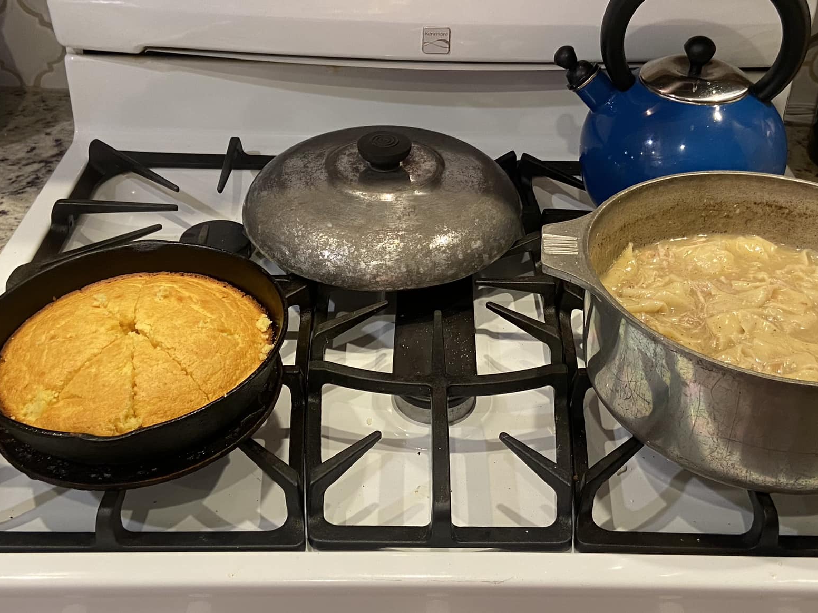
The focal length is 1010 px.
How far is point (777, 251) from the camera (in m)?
0.960
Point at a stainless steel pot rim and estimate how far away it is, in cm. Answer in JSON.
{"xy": [748, 371], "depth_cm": 69.9}
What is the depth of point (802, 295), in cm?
91.0
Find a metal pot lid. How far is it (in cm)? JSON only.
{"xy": [382, 208], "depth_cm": 95.7}
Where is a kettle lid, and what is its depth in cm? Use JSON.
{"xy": [694, 76], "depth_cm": 103.4}
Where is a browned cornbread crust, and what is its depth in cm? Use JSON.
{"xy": [129, 353], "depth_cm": 80.9}
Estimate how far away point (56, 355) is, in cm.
80.8
